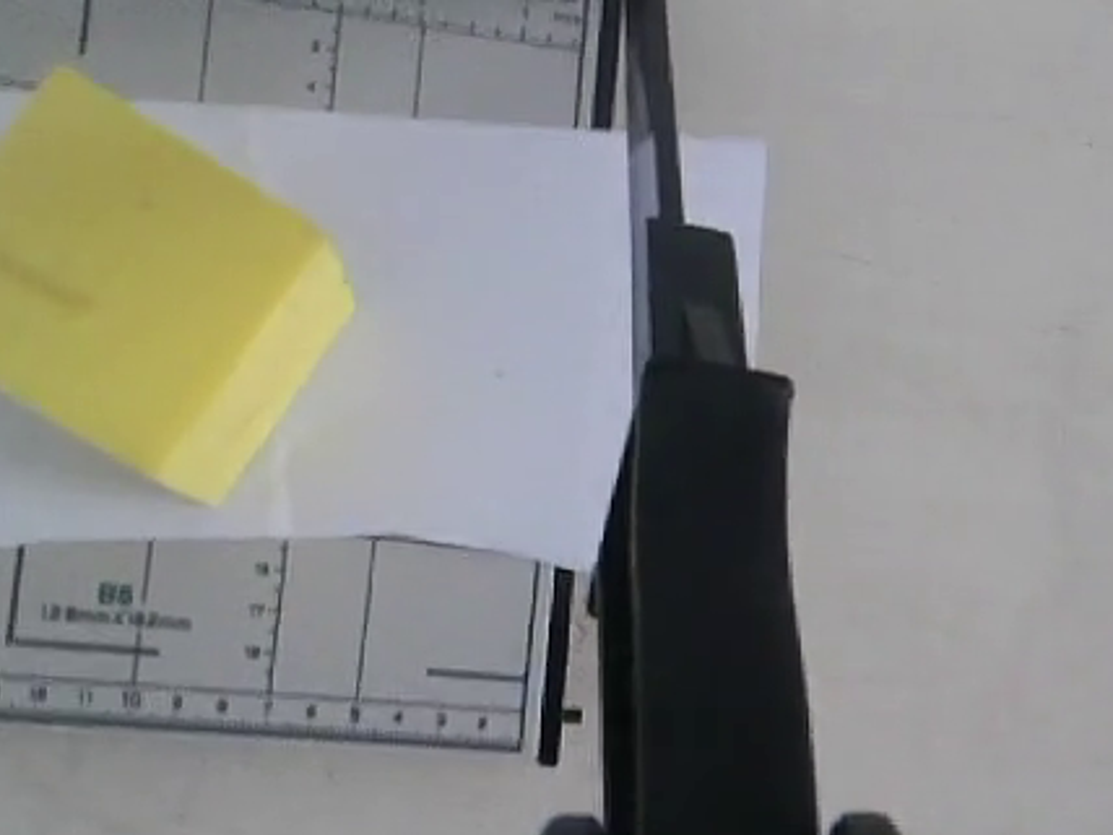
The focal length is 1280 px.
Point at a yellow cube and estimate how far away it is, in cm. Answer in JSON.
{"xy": [107, 274], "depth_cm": 24.6}
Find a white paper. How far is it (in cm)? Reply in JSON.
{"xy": [466, 414], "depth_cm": 31.3}
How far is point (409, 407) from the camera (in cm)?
31.1
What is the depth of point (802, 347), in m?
0.367
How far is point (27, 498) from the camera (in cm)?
29.6
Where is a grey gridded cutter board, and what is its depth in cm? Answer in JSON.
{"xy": [386, 638], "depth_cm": 30.8}
